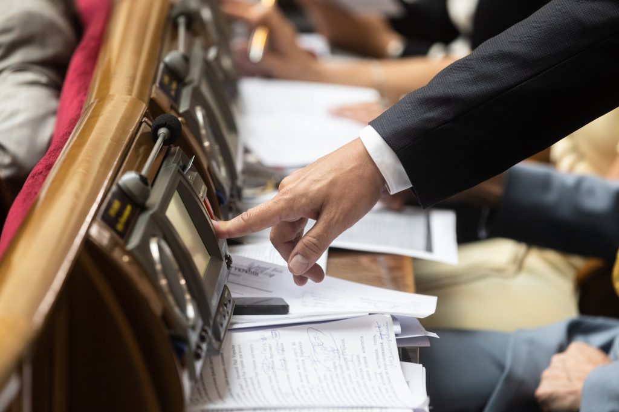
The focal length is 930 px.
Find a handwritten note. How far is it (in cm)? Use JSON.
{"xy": [307, 368], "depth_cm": 98.5}
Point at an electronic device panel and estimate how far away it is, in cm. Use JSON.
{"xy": [185, 257], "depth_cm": 94.1}
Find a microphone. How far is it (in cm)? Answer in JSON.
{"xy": [160, 138], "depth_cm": 100.5}
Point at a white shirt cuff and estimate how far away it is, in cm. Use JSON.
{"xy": [385, 160], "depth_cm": 105.4}
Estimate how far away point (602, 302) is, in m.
1.471
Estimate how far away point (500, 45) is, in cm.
106.1
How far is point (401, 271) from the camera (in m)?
1.204
